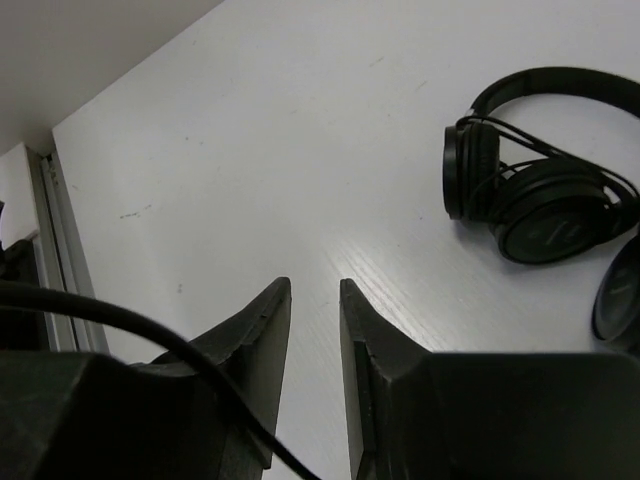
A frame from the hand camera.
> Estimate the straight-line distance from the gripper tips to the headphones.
0.149 m
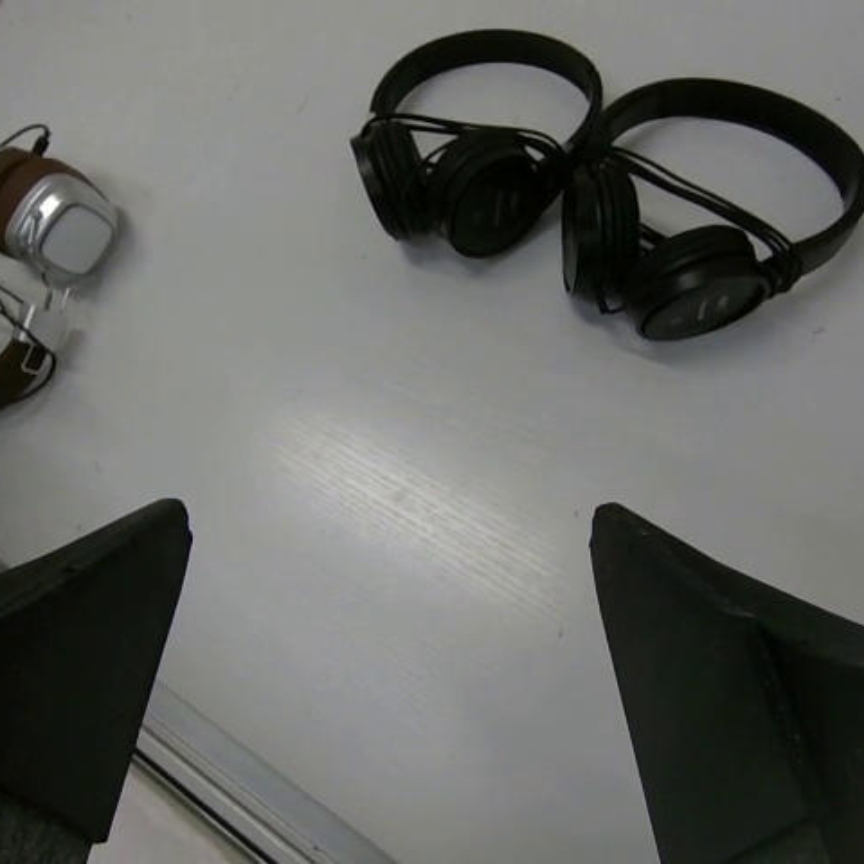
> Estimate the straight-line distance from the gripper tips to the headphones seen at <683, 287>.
0.244 m
